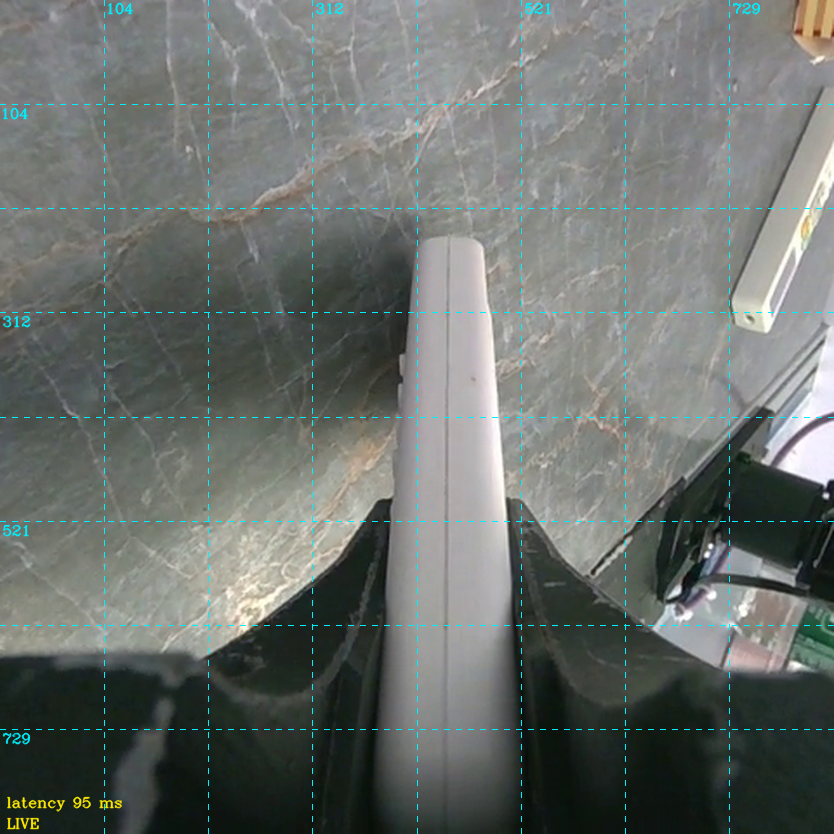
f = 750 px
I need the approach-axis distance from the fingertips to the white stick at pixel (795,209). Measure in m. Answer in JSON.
{"answer_m": 0.275}
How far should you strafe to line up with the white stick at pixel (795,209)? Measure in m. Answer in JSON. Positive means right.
{"right_m": 0.190}
